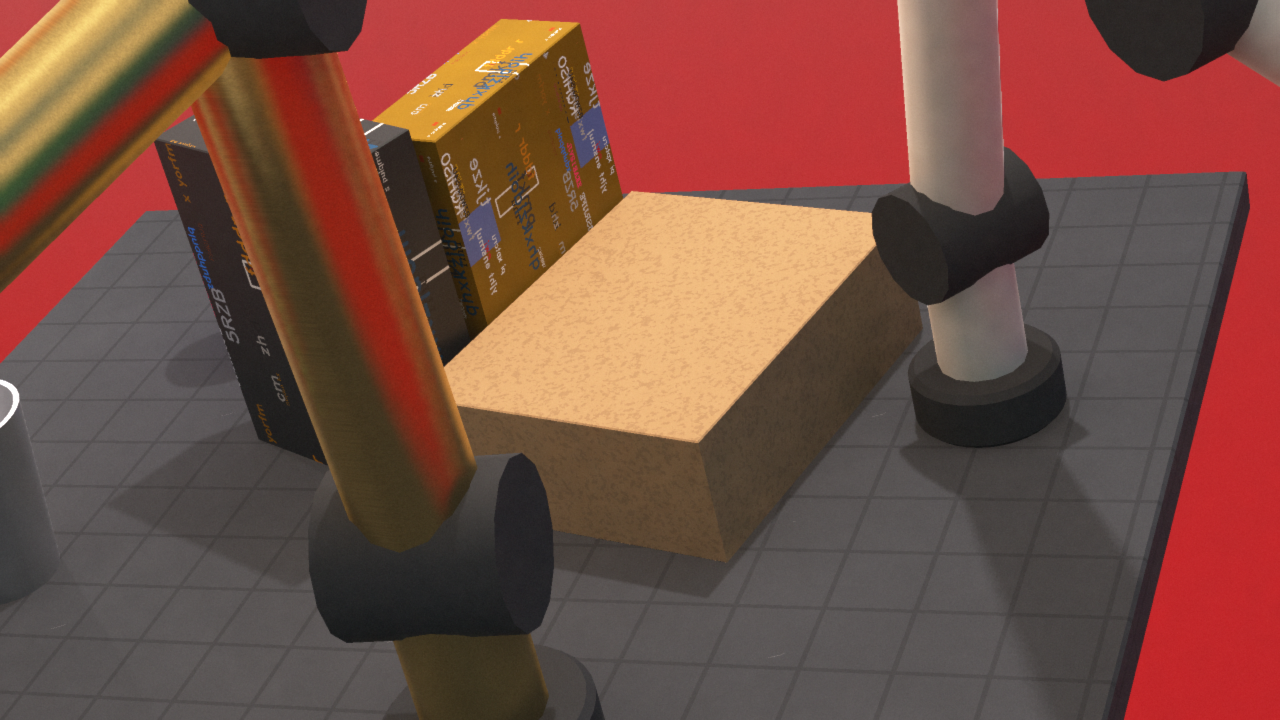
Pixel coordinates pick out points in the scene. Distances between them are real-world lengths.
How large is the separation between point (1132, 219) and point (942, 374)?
243mm

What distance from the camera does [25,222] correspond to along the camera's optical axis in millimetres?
929

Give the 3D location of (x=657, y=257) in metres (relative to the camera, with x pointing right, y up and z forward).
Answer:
(0.010, 0.061, 1.462)

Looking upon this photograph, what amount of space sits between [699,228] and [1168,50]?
617 millimetres

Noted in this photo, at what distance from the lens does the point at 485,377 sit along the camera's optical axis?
1384 mm

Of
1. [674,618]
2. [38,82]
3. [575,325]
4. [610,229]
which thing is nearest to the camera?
[38,82]

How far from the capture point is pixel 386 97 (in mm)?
4085

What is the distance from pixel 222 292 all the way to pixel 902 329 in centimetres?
40.9

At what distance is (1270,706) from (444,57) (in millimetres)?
2226

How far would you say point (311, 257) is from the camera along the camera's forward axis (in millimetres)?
1019

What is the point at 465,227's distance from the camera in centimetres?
140.9

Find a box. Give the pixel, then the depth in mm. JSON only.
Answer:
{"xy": [685, 365], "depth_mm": 1348}

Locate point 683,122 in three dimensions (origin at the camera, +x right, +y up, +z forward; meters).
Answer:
(0.067, 0.364, 3.751)

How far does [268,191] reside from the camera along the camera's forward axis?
1.00m

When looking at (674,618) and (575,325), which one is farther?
(575,325)

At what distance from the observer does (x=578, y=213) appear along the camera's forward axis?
4.927 feet

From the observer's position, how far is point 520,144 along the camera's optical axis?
1.44m

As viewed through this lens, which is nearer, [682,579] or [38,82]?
[38,82]
